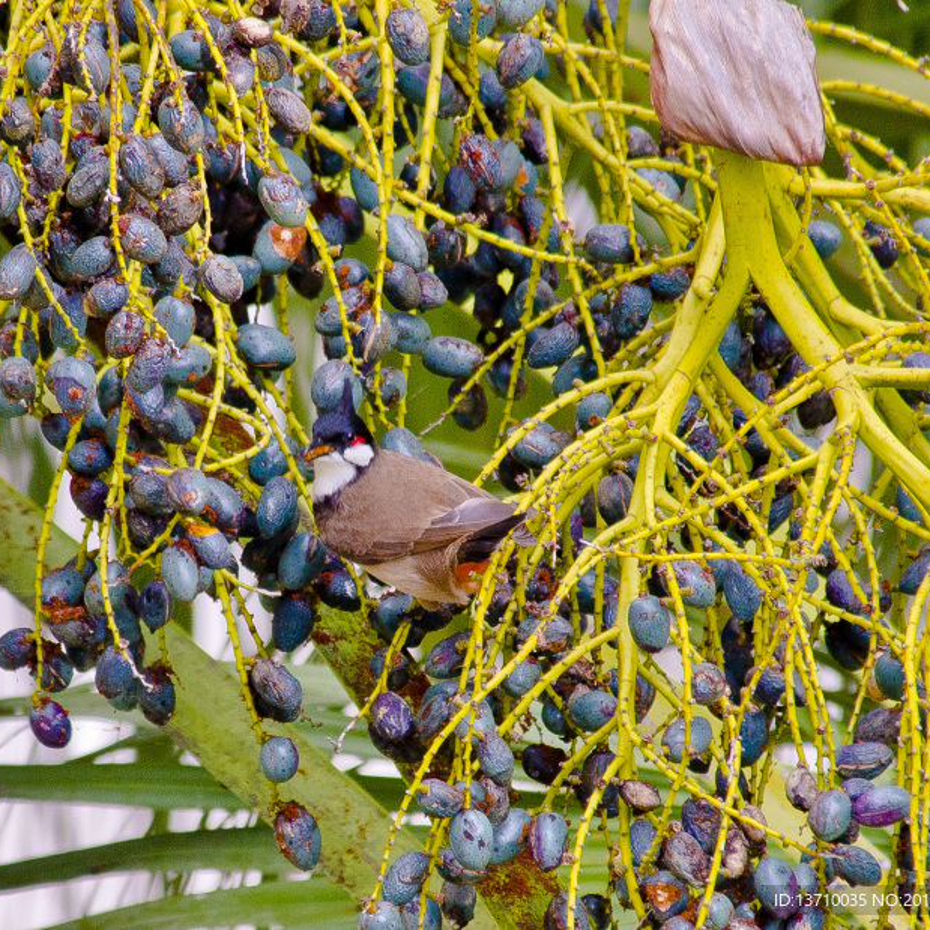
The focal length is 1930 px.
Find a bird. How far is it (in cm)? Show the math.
Location: (404, 513)
Endpoints: (305, 448), (484, 568)
Span in the image = √((484 − 305)² + (568 − 448)²) = 216 px
Real span ≈ 11.0 cm
Distance = focal length × real span / span in the image = 1930 × 11.0 / 216 = 98.3 cm
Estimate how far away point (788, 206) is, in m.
0.92
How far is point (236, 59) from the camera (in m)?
0.83
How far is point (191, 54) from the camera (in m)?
0.83
